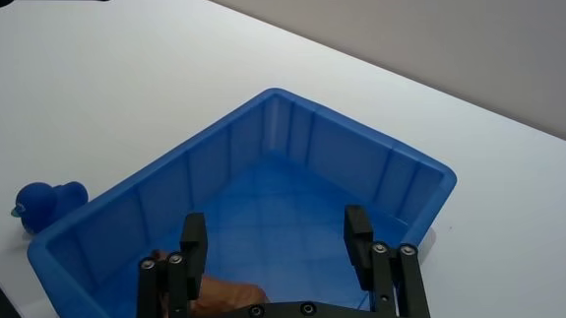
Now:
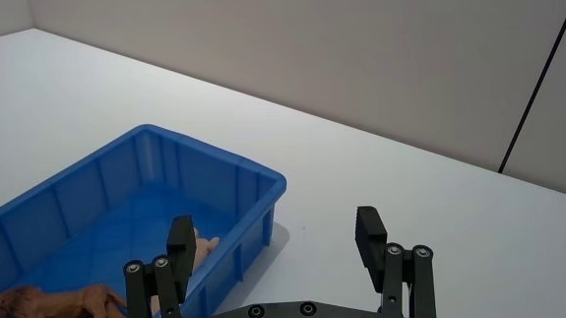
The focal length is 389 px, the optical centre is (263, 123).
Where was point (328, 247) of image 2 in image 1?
[485, 256]
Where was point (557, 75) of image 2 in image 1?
out of view
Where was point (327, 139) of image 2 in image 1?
[461, 121]
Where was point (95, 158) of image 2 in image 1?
[228, 123]
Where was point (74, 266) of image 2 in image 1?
hidden
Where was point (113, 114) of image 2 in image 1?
[218, 69]
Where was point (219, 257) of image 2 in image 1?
hidden
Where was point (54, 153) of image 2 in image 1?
[162, 106]
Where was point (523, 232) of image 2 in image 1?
out of view
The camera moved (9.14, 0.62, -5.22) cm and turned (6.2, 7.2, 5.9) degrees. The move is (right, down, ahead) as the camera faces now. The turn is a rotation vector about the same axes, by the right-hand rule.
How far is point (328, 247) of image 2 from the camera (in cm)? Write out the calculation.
Match in image 1: (485, 256)
Lens distortion: small
Without the rotation = (485, 256) rotated by (-6.2, -7.2, -5.9) degrees = (445, 274)
Shift in x = 445 - 328 = 117 px
Pixels from centre = 445 - 263 = 182 px
Depth = (focal length * move right - pixels from centre * move ahead) / shift = (389 * 9.14 - 182 * (-5.22)) / 117 = (3555.46 - (-950.04)) / 117 = 4505.5 / 117 = 38.5 cm
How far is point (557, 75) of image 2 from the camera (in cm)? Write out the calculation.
Match in image 1: out of view, so can't triangulate
Depth by eye ~ 41.7 cm
